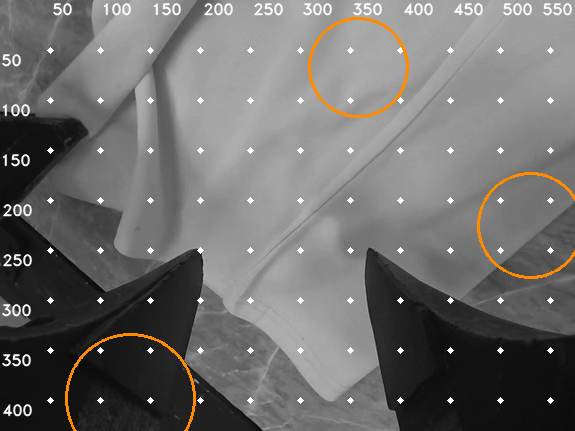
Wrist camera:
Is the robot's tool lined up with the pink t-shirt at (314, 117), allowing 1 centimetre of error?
no
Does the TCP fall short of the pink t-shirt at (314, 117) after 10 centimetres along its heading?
no
